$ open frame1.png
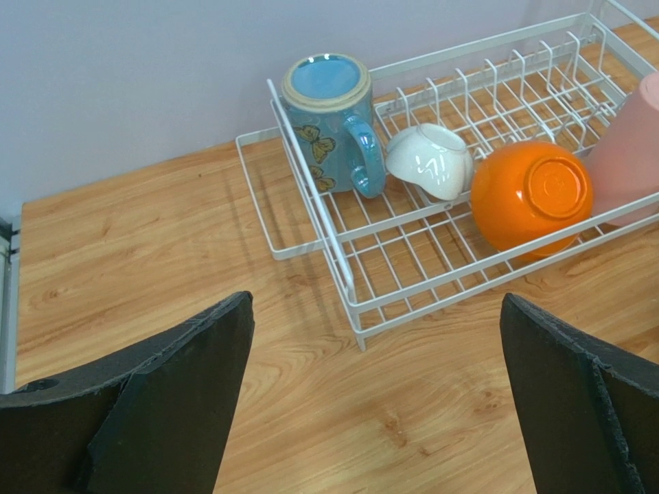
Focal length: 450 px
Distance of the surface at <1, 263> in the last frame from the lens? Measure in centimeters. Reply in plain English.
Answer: The surface at <1, 263> in the last frame sits about 59.5cm away.
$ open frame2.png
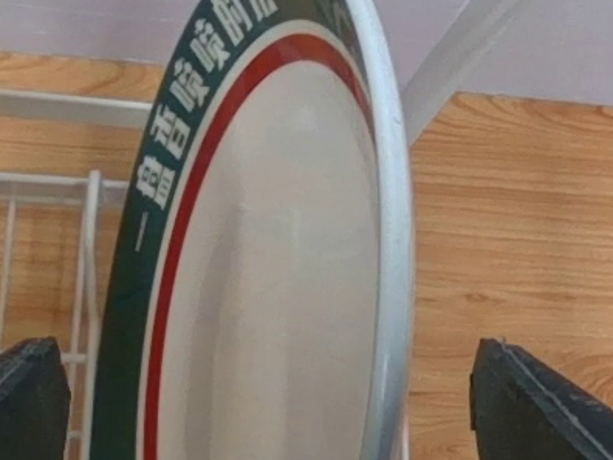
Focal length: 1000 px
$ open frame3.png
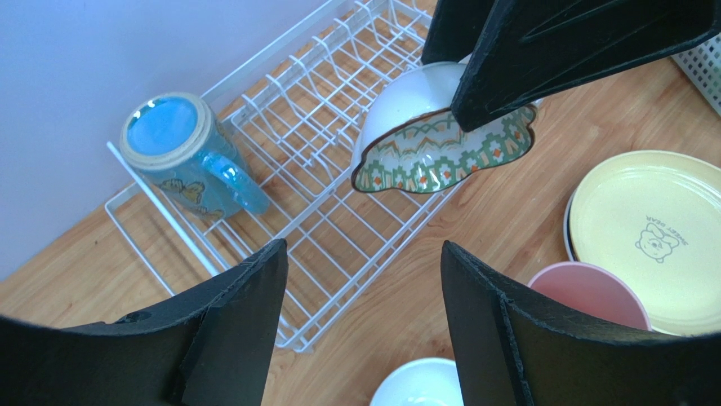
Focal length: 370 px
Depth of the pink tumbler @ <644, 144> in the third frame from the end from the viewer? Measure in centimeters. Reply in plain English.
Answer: The pink tumbler @ <644, 144> in the third frame from the end sits about 35.1cm away.
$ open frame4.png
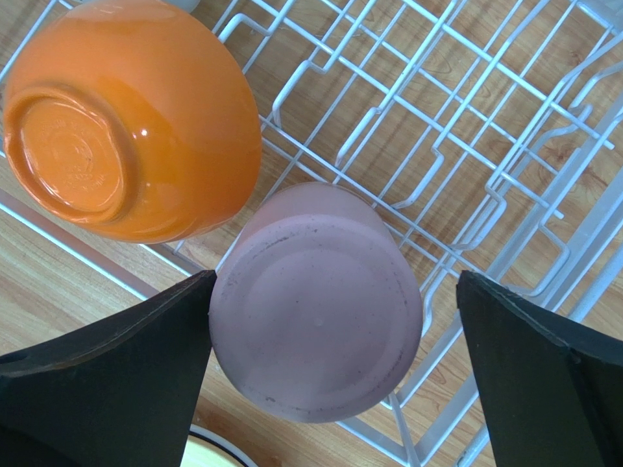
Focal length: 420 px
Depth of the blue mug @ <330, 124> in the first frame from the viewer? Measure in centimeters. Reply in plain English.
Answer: I'd estimate 40.8cm.
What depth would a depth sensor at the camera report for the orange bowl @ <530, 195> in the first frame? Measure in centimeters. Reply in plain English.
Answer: Roughly 36.6cm.
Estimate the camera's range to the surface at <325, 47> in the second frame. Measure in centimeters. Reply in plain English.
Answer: The surface at <325, 47> in the second frame sits about 19.9cm away.
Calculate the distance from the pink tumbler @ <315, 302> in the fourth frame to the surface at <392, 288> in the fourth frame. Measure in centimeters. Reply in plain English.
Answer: 2.2cm
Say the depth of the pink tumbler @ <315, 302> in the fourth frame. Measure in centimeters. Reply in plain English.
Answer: About 11.6cm from the camera.
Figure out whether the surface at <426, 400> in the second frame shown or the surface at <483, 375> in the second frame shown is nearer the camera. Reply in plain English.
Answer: That would be the surface at <483, 375> in the second frame shown.
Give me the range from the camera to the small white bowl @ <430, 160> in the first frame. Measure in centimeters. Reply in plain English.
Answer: The camera is 41.9cm from the small white bowl @ <430, 160> in the first frame.
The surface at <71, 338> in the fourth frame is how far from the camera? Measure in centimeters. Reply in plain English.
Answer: I'd estimate 9.1cm.
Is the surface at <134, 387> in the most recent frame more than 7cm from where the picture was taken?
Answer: yes
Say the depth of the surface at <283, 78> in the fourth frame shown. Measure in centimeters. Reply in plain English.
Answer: The surface at <283, 78> in the fourth frame shown sits about 28.0cm away.
